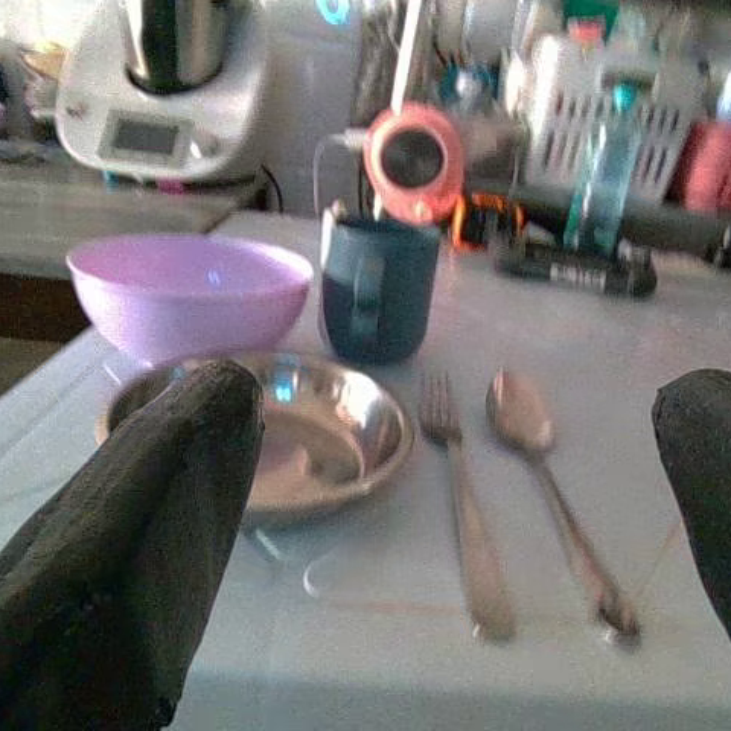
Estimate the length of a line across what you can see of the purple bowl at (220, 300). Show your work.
Actual size ≈ 12.4 cm
Edges: (79, 300), (305, 300)
Apparent size = 305 - 79 = 226 px
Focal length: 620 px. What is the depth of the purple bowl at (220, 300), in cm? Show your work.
Depth = focal length · actual size / apparent size = 620 · 12.4 / 226 = 34.0 cm
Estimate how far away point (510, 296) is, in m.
0.646
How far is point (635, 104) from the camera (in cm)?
81.1
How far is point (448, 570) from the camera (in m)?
0.252
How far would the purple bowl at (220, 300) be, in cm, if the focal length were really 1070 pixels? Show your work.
Depth = focal length · actual size / apparent size = 1070 · 12.4 / 226 = 58.7 cm
